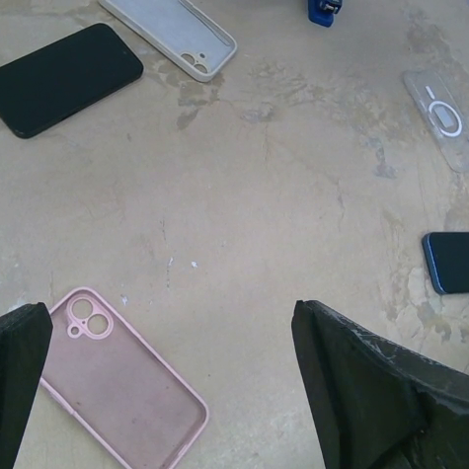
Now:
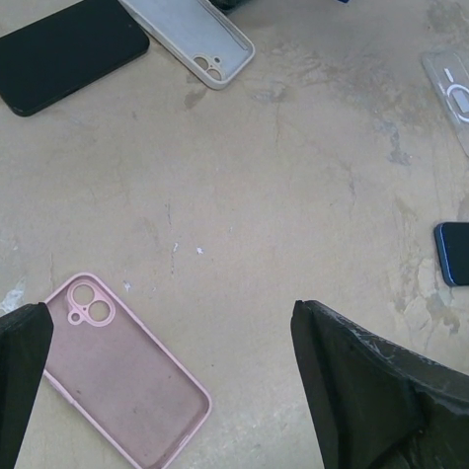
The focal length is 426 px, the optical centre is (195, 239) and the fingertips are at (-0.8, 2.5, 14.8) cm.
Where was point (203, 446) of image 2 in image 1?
[202, 456]
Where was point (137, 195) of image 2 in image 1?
[133, 212]
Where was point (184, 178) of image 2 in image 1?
[177, 195]
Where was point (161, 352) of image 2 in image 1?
[159, 364]
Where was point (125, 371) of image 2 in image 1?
[124, 382]
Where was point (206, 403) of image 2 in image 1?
[204, 412]
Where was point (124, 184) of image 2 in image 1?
[120, 202]
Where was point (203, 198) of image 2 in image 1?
[197, 214]
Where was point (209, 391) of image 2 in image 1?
[207, 401]
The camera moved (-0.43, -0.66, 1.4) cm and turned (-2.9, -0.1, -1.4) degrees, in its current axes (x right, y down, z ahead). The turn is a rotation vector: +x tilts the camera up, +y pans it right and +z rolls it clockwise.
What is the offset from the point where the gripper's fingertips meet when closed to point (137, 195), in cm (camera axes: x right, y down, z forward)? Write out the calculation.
In image 1: (133, 212)
Lens distortion: small
Corrected for the turn = (133, 212) rotated by (2.9, 0.1, 1.4) degrees = (134, 189)
Shift in y = 189 - 195 = -6 px, too small to triangulate
Estimated depth: about 36.8 cm
Right of the camera = (x - centre x) * depth / focal length = (137 - 195) * 36.8 / 426 = -5.0 cm
Down from the camera = (y - centre y) * depth / focal length = (195 - 239) * 36.8 / 426 = -3.8 cm
From the fingertips = (right, down, depth) - fingertips = (-5.0, -3.8, 36.8) - (-0.8, 2.5, 14.8) = (-4.2, -6.3, 22.0) cm
Between the fingers? no
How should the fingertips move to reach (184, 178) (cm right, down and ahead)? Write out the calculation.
In image 1: (177, 195)
Lens distortion: small
Corrected for the turn = (177, 195) rotated by (2.9, 0.1, 1.4) degrees = (179, 173)
Shift in x = 179 - 184 = -5 px, too small to triangulate
Estimated depth: about 38.6 cm
Right of the camera = (x - centre x) * depth / focal length = (184 - 195) * 38.6 / 426 = -1.0 cm
Down from the camera = (y - centre y) * depth / focal length = (178 - 239) * 38.6 / 426 = -5.5 cm
From the fingertips = (right, down, depth) - fingertips = (-1.0, -5.5, 38.6) - (-0.8, 2.5, 14.8) = (-0.2, -8.0, 23.8) cm
Between the fingers? no
